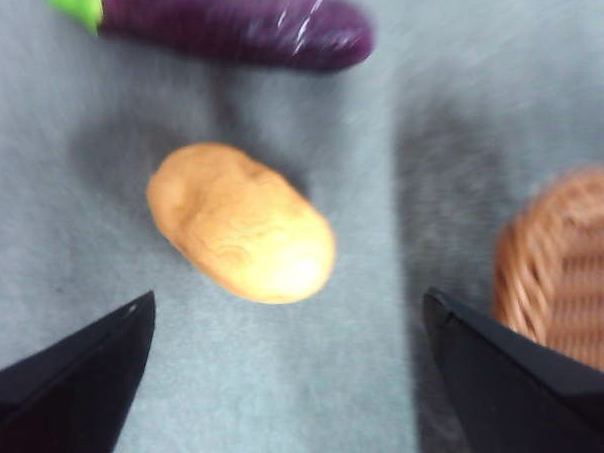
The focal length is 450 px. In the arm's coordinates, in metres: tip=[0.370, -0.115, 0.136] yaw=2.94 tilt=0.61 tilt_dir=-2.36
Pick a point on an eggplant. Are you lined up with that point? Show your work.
Eggplant: pixel (295, 29)
Spot straight below the gripper: (207, 292)
Error right in the image ≈ 0.039 m
Error up in the image ≈ 0.144 m
Image right, in the arm's axes = (cos(yaw), sin(yaw)) = (cos(2.94), sin(2.94)) = (-0.980, 0.200)
Image up, in the arm's axes = (-sin(yaw), cos(yaw)) = (-0.200, -0.980)
Move = error right * image right + error up * image up = 0.039 * (-0.980, 0.200) + 0.144 * (-0.200, -0.980) = (-0.067, -0.133) m
Target = tip + move = (0.370, -0.115) + (-0.067, -0.133) = (0.303, -0.248) m
Distance to move = sqrt((-0.067)^2 + (-0.133)^2) = 0.149 m
Lined up (within 0.02 m)? 0.149 >= 0.02, so no
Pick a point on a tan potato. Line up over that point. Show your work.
Tan potato: pixel (228, 211)
Spot straight below the gripper: (207, 292)
Error right in the image ≈ -0.002 m
Error up in the image ≈ 0.037 m
Image right, in the arm's axes = (cos(yaw), sin(yaw)) = (cos(2.94), sin(2.94)) = (-0.980, 0.200)
Image up, in the arm's axes = (-sin(yaw), cos(yaw)) = (-0.200, -0.980)
Move = error right * image right + error up * image up = -0.002 * (-0.980, 0.200) + 0.037 * (-0.200, -0.980) = (-0.005, -0.037) m
Target = tip + move = (0.370, -0.115) + (-0.005, -0.037) = (0.365, -0.152) m
Distance to move = sqrt((-0.005)^2 + (-0.037)^2) = 0.037 m
Lined up to begin with (within 0.02 m)? 0.037 >= 0.02, so no
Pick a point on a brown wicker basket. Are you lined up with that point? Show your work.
Brown wicker basket: pixel (549, 258)
Spot straight below the gripper: (207, 292)
Error right in the image ≈ 0.149 m
Error up in the image ≈ 0.017 m
Image right, in the arm's axes = (cos(yaw), sin(yaw)) = (cos(2.94), sin(2.94)) = (-0.980, 0.200)
Image up, in the arm's axes = (-sin(yaw), cos(yaw)) = (-0.200, -0.980)
Move = error right * image right + error up * image up = 0.149 * (-0.980, 0.200) + 0.017 * (-0.200, -0.980) = (-0.149, 0.013) m
Target = tip + move = (0.370, -0.115) + (-0.149, 0.013) = (0.221, -0.102) m
Distance to move = sqrt((-0.149)^2 + 0.013^2) = 0.150 m
Lined up (within 0.02 m)? 0.150 >= 0.02, so no
